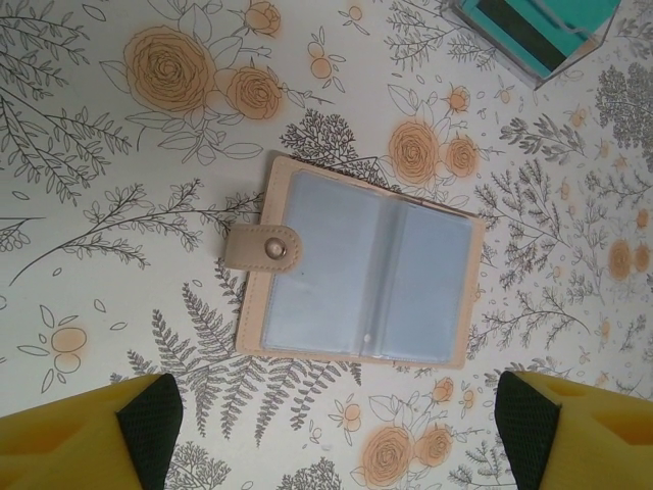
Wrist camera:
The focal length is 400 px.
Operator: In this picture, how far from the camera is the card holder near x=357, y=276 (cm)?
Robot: Roughly 22.8 cm.
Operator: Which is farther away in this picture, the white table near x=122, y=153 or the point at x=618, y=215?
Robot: Farther: the point at x=618, y=215
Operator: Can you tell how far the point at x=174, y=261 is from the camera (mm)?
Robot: It's roughly 189 mm from the lens.
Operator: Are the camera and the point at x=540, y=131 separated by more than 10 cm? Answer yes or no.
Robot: yes
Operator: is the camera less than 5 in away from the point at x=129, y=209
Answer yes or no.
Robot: no
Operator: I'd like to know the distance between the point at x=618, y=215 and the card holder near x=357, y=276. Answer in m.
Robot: About 0.294 m apart.
